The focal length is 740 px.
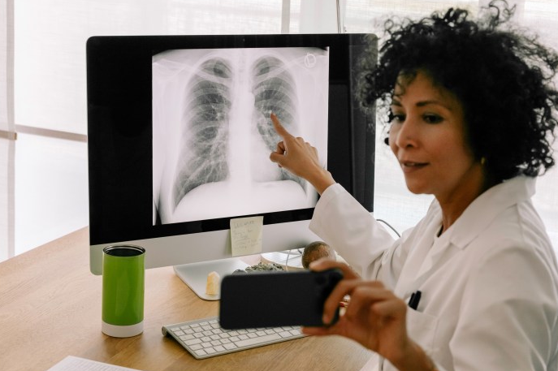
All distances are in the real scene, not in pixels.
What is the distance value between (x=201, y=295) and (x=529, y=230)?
73 centimetres

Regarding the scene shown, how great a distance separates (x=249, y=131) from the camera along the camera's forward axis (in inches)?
59.4

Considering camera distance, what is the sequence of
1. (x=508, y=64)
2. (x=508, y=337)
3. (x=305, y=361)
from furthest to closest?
(x=305, y=361) → (x=508, y=64) → (x=508, y=337)

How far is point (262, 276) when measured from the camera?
94 cm

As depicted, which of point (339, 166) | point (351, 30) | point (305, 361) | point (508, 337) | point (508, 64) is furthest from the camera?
point (351, 30)

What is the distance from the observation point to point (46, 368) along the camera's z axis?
1195 millimetres

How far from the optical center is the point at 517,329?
35.7 inches

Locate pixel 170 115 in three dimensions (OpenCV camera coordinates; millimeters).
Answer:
(-209, -134, 1412)

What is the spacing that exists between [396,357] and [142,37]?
2.54 feet

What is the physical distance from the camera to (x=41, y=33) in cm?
263

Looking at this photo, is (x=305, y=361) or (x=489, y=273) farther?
(x=305, y=361)

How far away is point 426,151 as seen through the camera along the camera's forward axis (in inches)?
42.8

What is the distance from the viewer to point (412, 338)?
999mm

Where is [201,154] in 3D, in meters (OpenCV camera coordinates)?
(-0.16, -0.06, 1.46)

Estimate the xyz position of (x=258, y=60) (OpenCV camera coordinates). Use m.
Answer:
(-0.04, -0.25, 1.49)

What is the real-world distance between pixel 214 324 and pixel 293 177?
14.9 inches

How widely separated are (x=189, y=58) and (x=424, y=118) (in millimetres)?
525

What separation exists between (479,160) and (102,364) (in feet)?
2.24

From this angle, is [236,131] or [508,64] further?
[236,131]

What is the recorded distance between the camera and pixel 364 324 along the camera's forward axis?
0.97m

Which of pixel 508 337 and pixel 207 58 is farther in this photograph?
pixel 207 58

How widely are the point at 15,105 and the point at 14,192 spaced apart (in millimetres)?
336

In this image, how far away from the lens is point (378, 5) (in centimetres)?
203
